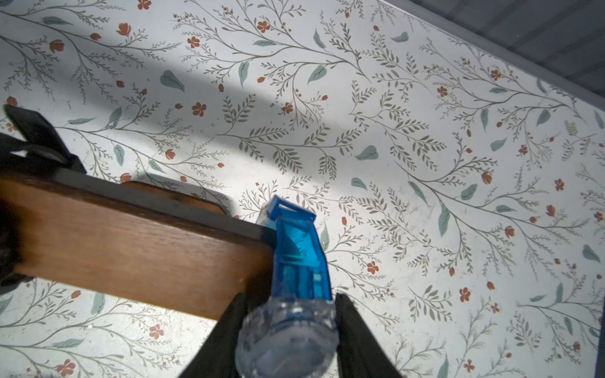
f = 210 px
The range from the camera to the surface at 532,360 is twenty-eight centimetres.
The image puts the surface at 335,157 at a depth of twenty-seven centimetres.
Measured from the camera, the surface at 327,109 is twenty-eight centimetres away.
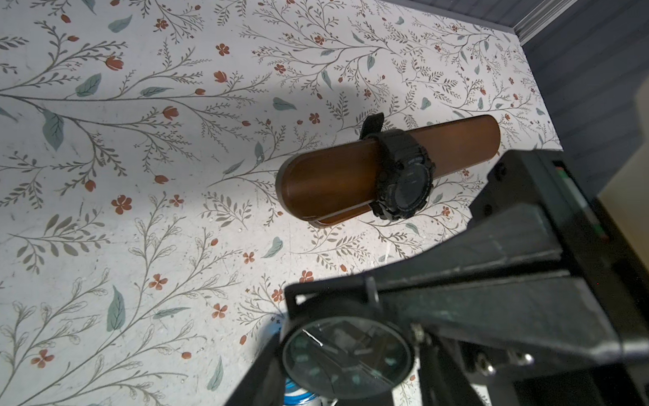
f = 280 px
The range from the camera to the surface at 180,128 is thirty-two centimetres.
The image puts the surface at 228,55 at a depth of thirty-six centimetres.
Measured from the camera, the surface at 340,377 is nine centimetres away.
